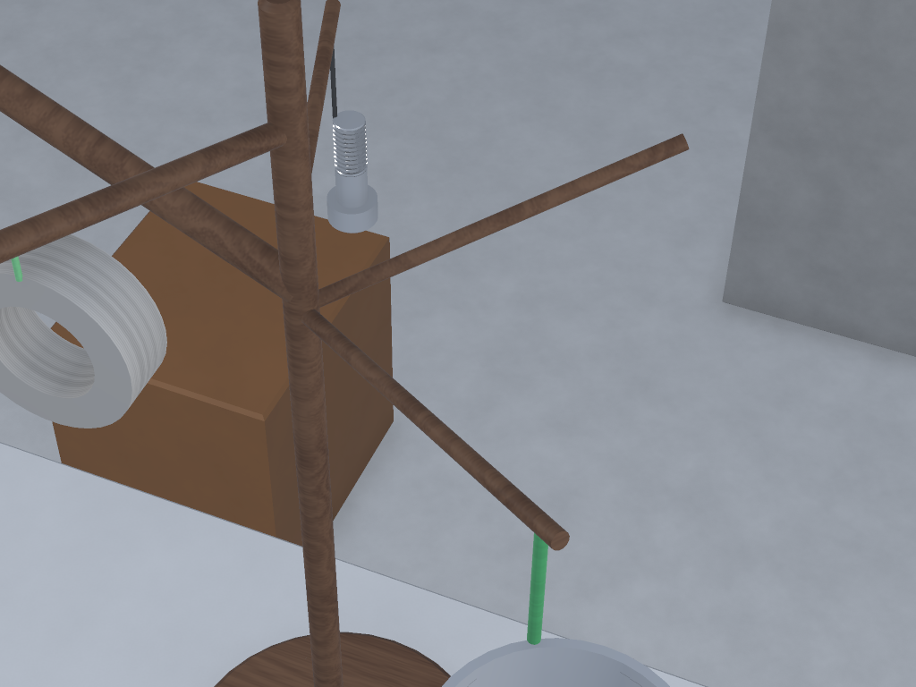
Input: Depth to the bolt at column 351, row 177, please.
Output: 0.61 m.
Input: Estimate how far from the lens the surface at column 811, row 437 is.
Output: 2.05 m.
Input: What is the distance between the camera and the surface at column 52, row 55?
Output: 2.59 m.
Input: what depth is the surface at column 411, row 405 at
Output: 0.49 m.
